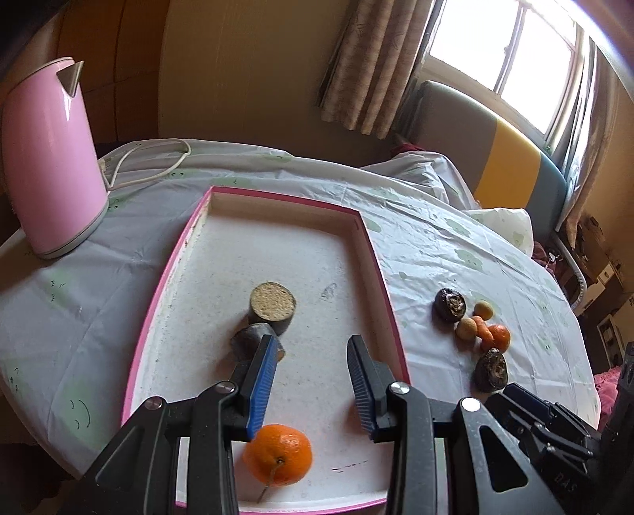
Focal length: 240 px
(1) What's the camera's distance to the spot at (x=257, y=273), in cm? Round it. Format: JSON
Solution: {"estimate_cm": 23}
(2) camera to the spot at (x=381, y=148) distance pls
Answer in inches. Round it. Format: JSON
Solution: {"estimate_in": 42}
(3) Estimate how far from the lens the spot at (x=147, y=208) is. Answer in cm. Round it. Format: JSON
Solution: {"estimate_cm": 26}
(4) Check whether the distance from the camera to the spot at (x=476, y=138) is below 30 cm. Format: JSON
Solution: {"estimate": false}
